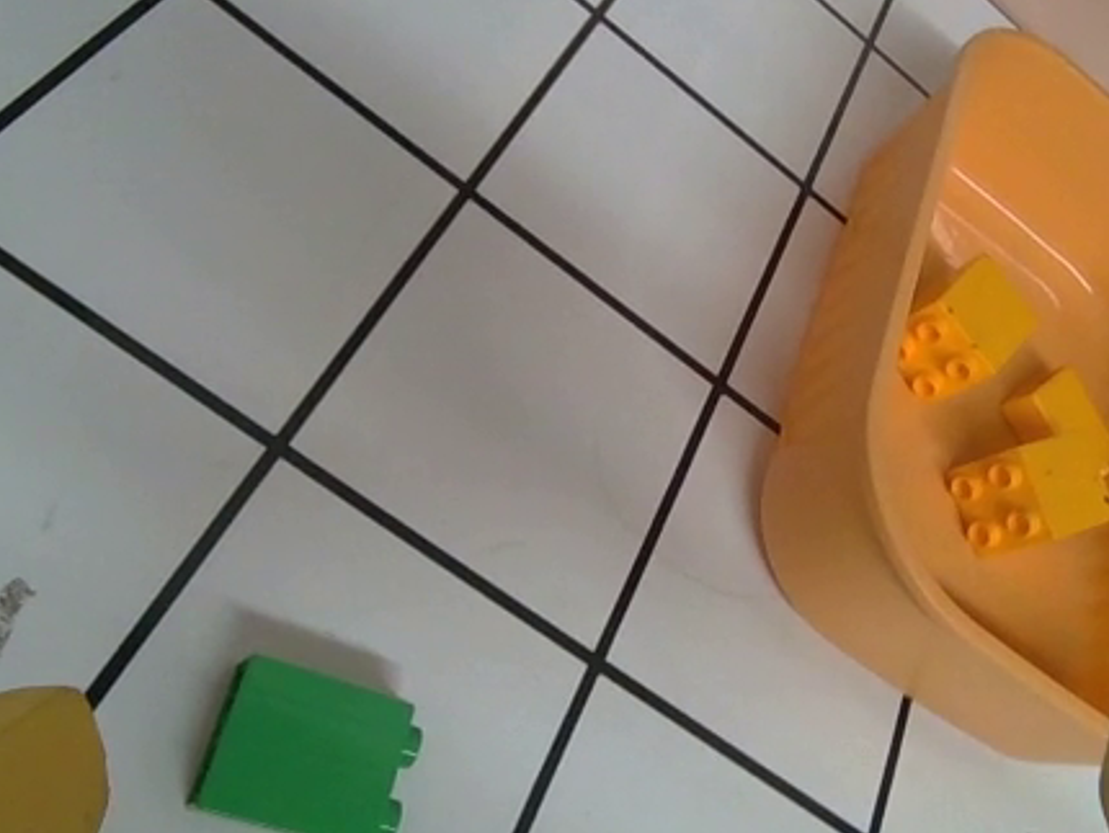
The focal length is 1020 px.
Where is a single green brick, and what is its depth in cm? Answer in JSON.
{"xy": [305, 751], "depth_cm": 21.2}
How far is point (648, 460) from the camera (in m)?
0.301
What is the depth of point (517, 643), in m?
0.260
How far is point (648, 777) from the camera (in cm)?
26.4
